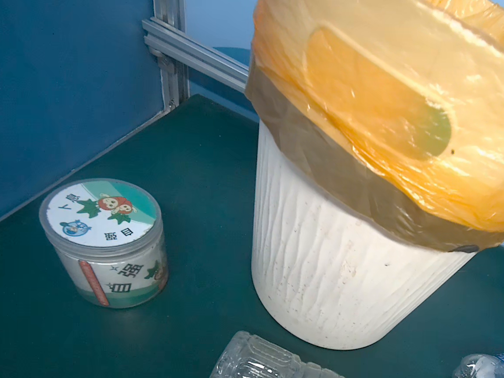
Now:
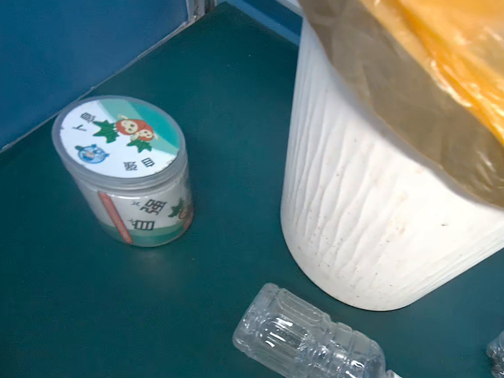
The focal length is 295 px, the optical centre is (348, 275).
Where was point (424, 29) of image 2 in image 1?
[344, 126]
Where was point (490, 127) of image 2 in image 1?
[401, 189]
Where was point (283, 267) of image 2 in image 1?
[255, 316]
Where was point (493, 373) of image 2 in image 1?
out of view
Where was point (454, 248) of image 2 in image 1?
[400, 284]
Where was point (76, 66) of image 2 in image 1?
[59, 152]
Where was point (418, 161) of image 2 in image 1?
[357, 216]
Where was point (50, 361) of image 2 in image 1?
out of view
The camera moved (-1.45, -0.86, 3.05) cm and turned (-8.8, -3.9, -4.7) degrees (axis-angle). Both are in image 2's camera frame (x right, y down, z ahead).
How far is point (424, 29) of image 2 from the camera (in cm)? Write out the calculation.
Same point in image 1: (344, 126)
Lens distortion: small, but non-square pixels can throw off triangulation
Depth ≈ 11.5 cm
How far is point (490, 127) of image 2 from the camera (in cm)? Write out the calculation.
Same point in image 1: (401, 189)
Lens distortion: small, but non-square pixels can throw off triangulation
Depth ≈ 12.4 cm
